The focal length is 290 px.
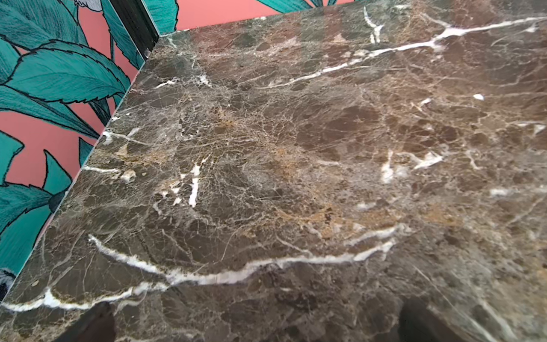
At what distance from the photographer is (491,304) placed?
0.159 metres

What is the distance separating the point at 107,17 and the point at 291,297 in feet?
1.385

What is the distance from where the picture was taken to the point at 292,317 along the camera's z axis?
171 mm

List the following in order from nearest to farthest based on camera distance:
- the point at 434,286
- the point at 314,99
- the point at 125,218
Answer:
the point at 434,286, the point at 125,218, the point at 314,99

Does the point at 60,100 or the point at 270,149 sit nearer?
the point at 270,149

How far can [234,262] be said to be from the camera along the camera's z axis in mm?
195

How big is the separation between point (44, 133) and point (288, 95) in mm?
267

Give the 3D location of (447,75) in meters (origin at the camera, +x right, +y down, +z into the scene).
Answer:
(0.148, -0.076, 0.252)

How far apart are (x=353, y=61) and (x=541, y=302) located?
0.702ft

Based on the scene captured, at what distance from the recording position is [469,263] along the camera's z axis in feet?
0.562

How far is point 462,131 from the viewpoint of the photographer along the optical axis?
8.59 inches

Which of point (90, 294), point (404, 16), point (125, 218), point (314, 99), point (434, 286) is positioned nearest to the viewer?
point (434, 286)

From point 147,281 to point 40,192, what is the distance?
0.196 m

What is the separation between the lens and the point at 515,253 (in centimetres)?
17.0

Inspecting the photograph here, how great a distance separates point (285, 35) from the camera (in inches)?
13.24

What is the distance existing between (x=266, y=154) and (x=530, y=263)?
0.564ft

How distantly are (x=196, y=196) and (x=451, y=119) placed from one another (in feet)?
0.675

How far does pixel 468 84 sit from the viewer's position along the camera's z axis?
24.2 centimetres

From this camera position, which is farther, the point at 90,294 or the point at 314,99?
the point at 314,99

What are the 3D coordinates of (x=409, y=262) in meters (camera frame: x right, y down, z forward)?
(0.078, 0.049, 0.177)

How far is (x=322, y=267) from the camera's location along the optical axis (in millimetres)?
184

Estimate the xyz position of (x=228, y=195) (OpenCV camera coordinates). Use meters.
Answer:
(-0.036, 0.018, 0.226)
